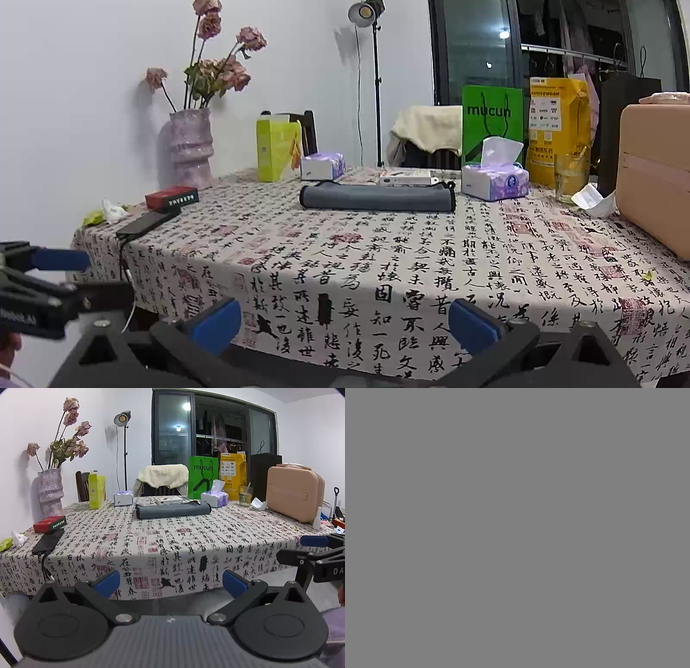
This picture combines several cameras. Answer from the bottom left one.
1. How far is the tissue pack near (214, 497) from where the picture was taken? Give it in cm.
72.2 cm
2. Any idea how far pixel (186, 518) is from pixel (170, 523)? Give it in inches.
3.2 in
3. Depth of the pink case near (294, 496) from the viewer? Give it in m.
0.544 m
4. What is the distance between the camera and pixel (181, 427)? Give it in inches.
83.1 in
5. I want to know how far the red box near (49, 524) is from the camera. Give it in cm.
43.4 cm
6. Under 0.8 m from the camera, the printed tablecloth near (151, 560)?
Yes
